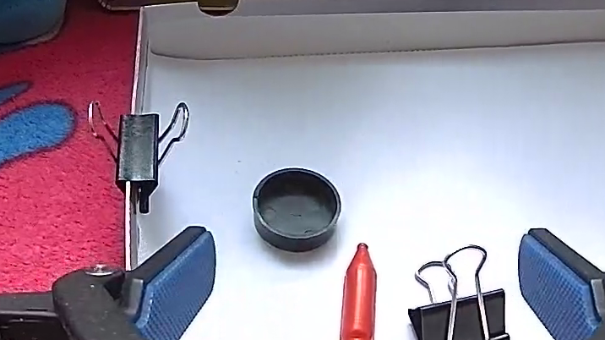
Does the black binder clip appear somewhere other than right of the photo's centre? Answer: No.
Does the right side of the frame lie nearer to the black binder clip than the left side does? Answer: Yes.
